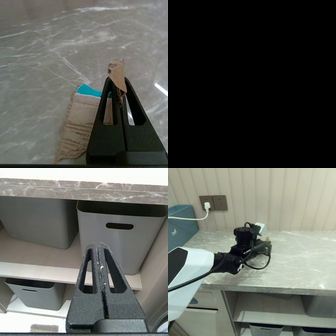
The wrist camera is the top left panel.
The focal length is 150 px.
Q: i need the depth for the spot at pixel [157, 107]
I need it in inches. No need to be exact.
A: 8
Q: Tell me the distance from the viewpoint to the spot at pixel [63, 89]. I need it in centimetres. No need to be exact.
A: 23
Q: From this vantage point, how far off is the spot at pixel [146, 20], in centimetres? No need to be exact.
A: 38
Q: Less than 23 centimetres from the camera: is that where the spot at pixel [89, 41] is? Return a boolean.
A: false
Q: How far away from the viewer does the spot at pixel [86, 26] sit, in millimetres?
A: 379
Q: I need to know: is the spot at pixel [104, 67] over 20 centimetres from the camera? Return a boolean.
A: true
